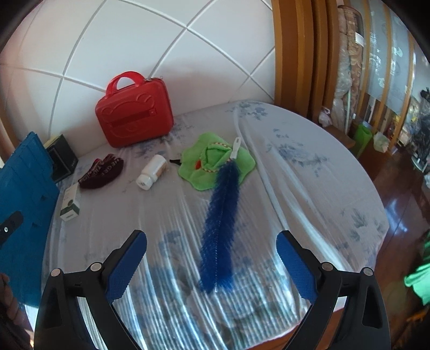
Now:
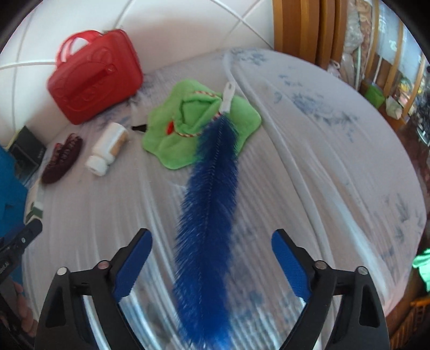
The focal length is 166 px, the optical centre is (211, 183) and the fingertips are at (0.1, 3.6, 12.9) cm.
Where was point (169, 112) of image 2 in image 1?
[197, 154]
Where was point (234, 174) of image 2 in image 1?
[237, 194]
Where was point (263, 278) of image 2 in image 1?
[251, 250]
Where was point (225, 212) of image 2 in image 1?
[231, 214]
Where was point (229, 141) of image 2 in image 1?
[235, 176]
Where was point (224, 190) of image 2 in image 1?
[231, 202]
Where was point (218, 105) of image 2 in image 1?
[229, 154]
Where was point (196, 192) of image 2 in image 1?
[215, 203]
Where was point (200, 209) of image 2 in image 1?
[217, 211]
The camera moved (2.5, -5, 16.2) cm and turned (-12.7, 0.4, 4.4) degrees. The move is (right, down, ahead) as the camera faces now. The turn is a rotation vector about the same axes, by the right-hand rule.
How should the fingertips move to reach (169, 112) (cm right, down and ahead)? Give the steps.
In image 1: (197, 154)
Lens distortion: too large to triangulate
Depth by eye ≈ 28.8 cm
Right of the camera ≈ -8.0 cm
Down from the camera ≈ -13.4 cm
Offset = (right, down, depth) - fingertips = (-8.0, -13.4, 28.8) - (0.1, 3.6, 12.9) = (-8.1, -17.0, 15.9) cm
Between the fingers? no
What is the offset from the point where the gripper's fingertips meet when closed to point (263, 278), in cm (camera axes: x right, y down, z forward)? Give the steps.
In image 1: (251, 250)
Lens distortion: too large to triangulate
Depth by eye ≈ 15.6 cm
Right of the camera ≈ 5.7 cm
Down from the camera ≈ 10.6 cm
Offset = (right, down, depth) - fingertips = (5.7, 10.6, 15.6) - (0.1, 3.6, 12.9) = (5.6, 7.0, 2.7) cm
Between the fingers? no
